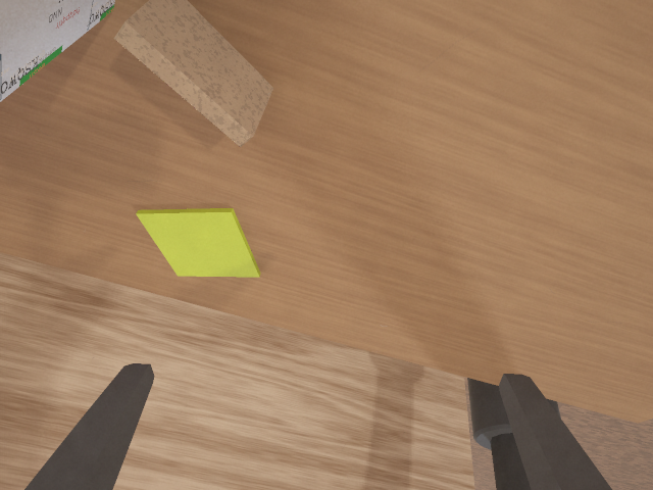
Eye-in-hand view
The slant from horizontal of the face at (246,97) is 90°.
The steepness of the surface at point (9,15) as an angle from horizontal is 90°.
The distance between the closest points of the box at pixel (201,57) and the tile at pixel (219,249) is 8 cm.
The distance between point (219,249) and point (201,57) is 14 cm.
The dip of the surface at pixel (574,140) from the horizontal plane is 0°.
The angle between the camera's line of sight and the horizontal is 41°.
